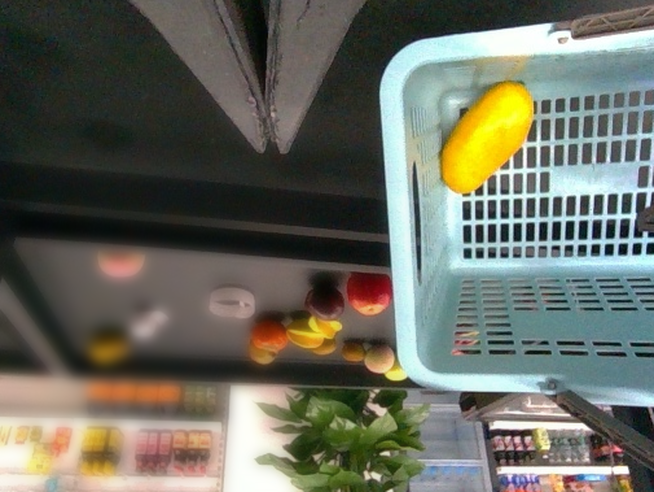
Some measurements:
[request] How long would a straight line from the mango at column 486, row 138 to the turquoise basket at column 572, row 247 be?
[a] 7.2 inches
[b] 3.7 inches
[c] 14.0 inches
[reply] a
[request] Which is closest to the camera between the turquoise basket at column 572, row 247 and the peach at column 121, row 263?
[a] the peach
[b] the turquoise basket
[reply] b
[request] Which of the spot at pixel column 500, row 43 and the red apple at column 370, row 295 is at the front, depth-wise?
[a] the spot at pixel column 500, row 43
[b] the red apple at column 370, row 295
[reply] a
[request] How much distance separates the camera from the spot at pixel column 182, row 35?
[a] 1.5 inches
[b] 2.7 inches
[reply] b
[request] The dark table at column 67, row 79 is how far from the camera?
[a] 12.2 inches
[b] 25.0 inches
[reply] b
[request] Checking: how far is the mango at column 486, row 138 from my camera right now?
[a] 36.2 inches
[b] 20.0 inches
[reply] b
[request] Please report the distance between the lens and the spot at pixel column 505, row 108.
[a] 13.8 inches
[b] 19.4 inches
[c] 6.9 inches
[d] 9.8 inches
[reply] b
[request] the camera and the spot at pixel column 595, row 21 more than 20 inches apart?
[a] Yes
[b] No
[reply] b
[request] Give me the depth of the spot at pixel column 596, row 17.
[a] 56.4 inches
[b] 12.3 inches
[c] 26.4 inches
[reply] b
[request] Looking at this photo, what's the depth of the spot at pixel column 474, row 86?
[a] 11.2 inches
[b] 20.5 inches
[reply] b
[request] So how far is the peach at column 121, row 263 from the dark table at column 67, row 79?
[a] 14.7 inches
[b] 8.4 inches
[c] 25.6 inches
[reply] a
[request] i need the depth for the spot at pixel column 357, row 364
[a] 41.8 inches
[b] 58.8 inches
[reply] b
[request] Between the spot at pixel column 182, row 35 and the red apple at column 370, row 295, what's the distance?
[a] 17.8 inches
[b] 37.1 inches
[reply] b
